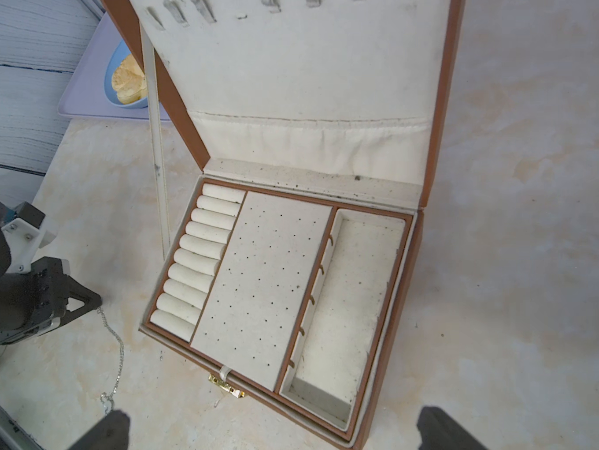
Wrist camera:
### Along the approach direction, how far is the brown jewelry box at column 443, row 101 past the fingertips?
11.8 cm

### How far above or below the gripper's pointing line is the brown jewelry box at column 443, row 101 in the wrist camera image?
up by 8.1 cm

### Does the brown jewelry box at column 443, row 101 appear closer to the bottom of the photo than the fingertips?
no

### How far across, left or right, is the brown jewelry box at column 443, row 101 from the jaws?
right by 9.4 cm

